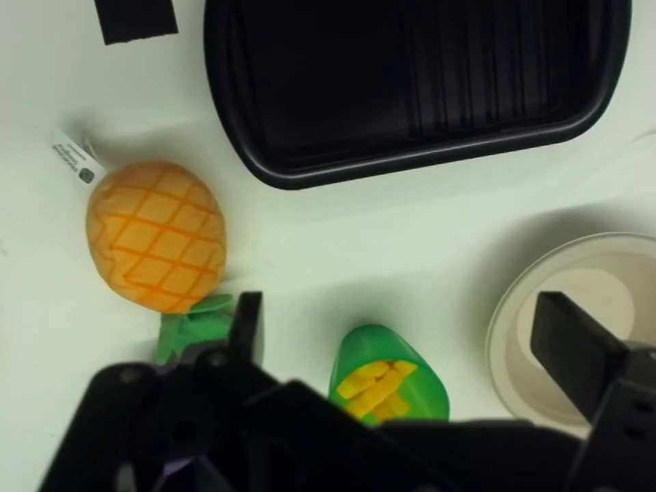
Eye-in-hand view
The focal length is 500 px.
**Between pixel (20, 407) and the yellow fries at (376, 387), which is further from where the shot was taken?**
Pixel (20, 407)

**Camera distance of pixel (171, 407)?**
10.9 centimeters

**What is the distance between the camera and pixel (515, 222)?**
36.9 centimeters

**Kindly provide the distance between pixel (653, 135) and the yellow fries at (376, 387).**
25.6 centimeters

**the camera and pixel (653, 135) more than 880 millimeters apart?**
Nope

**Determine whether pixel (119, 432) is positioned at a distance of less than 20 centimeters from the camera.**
Yep

